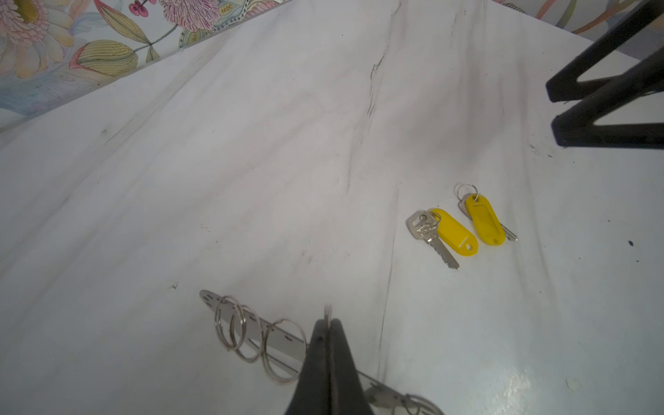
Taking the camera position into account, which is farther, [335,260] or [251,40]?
[251,40]

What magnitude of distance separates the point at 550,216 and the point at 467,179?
0.254ft

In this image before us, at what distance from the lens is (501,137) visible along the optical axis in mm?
265

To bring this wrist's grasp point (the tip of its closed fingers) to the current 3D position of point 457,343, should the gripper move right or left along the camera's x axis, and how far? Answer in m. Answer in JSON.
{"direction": "right", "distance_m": 0.095}

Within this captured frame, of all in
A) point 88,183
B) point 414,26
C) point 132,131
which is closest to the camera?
point 88,183

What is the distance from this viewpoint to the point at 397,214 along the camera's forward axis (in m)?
0.22

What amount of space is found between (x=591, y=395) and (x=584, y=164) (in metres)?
0.21

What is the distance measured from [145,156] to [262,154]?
0.12 metres

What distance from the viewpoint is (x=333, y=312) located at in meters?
0.18

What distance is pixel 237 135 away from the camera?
0.861 ft

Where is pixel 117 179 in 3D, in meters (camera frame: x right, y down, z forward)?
(-0.212, -0.021, 0.234)

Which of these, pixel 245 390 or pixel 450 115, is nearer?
pixel 245 390

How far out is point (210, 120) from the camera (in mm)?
273

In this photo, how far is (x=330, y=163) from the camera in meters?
0.25

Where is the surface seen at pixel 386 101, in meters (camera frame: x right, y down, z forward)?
(0.073, -0.117, 0.290)

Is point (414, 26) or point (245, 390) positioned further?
point (414, 26)

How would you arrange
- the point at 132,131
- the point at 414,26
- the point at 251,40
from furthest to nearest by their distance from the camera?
the point at 414,26 > the point at 251,40 > the point at 132,131

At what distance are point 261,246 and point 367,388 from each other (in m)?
0.13

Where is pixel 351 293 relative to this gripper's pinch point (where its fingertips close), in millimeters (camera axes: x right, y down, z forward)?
(19, 17, 92)

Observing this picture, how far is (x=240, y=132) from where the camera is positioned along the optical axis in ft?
0.87

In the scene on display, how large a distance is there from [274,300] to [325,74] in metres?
0.27

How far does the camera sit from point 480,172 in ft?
0.80

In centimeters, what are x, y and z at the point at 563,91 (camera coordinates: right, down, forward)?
(15.7, -6.9, 15.6)

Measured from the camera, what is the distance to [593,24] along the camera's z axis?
39.7 centimetres

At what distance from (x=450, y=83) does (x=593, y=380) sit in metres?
0.30

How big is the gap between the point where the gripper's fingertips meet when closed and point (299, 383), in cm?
3.1

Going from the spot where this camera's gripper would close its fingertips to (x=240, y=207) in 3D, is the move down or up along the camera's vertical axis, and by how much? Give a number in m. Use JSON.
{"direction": "up", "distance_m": 0.046}
